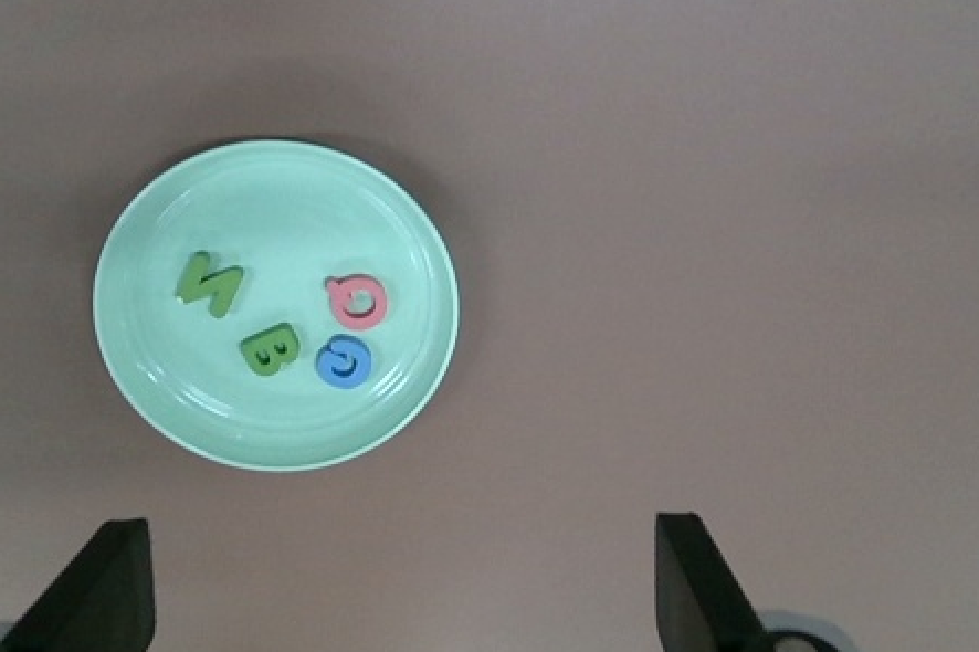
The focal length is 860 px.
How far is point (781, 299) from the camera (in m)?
0.522
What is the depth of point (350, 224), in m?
0.479
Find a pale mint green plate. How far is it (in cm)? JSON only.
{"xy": [301, 215], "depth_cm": 47.6}
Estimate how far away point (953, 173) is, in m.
0.506
